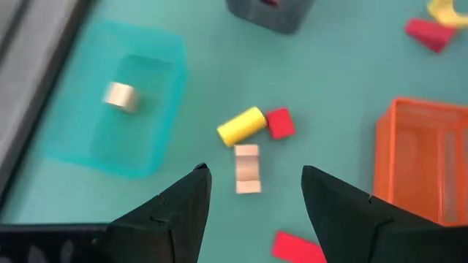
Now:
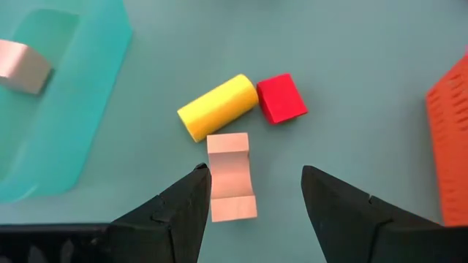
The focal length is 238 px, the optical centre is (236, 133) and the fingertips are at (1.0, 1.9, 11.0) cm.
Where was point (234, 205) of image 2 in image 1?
[248, 185]
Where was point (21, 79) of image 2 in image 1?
[127, 107]
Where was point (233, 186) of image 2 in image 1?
[248, 174]
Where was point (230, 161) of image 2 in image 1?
[247, 160]
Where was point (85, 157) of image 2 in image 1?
[161, 153]
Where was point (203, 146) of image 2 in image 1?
[231, 150]
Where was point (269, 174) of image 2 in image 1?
[271, 169]
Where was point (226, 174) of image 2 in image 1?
[244, 167]
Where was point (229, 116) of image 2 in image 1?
[248, 133]
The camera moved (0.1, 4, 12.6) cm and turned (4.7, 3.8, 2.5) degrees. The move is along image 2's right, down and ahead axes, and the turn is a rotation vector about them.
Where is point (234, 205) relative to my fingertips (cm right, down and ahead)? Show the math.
Same point in image 1: (248, 185)
Lens distortion: small
Without the rotation = (248, 185) rotated by (-4.7, -3.8, -2.5) degrees = (235, 206)
Shift in x = 235 - 234 = 1 px, too small to triangulate
Depth ≈ 15.4 cm
Right of the camera = (x - centre x) * depth / focal length = (234 - 236) * 15.4 / 238 = -0.1 cm
Down from the camera = (y - centre y) * depth / focal length = (205 - 133) * 15.4 / 238 = 4.7 cm
From the fingertips = (right, down, depth) - fingertips = (-0.1, 4.7, 15.4) - (1.0, 1.9, 11.0) = (-1.1, 2.8, 4.4) cm
Between the fingers? no
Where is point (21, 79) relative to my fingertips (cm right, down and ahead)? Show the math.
Same point in image 1: (127, 107)
Lens distortion: small
Without the rotation = (127, 107) rotated by (-4.7, -3.8, -2.5) degrees = (107, 131)
Shift in x = 107 - 21 = 86 px
Pixels from centre = 107 - 236 = -129 px
Depth = (focal length * move right - pixels from centre * move ahead) / shift = (238 * 0.1 - (-129) * 12.6) / 86 = (23.8 - (-1625.4)) / 86 = 1649.2 / 86 = 19.2 cm
Right of the camera ≈ -17.6 cm
Down from the camera ≈ -4.4 cm
From the fingertips = (right, down, depth) - fingertips = (-17.6, -4.4, 19.2) - (1.0, 1.9, 11.0) = (-18.6, -6.3, 8.2) cm
Between the fingers? no
